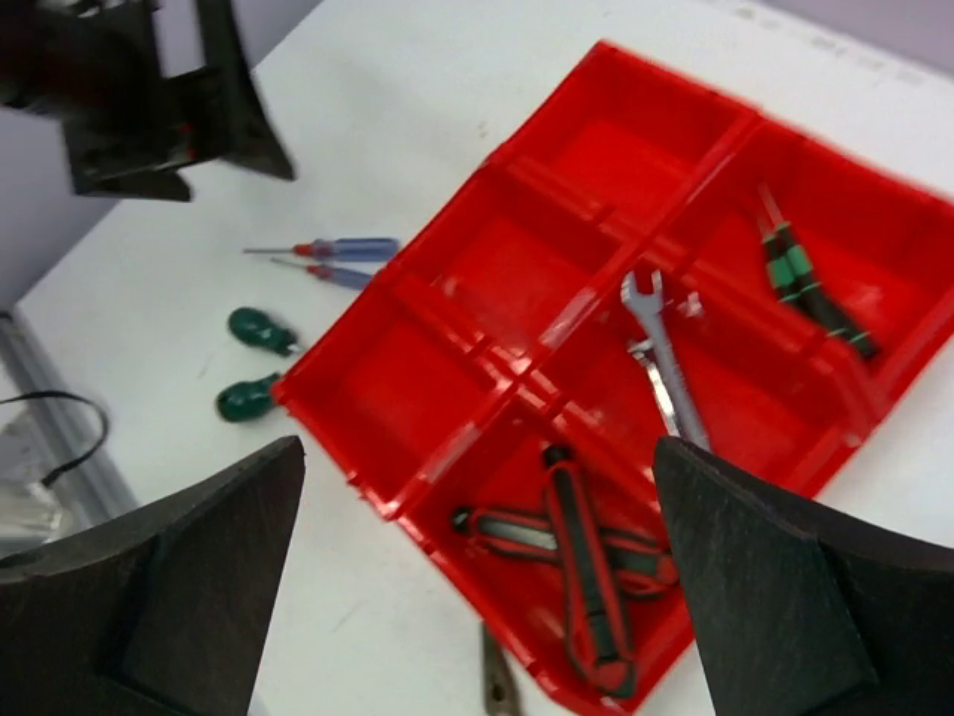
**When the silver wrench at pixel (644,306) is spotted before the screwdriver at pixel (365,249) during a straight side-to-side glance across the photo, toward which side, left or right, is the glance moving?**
left

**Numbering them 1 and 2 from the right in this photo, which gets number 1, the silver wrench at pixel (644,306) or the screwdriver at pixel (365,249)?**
the silver wrench

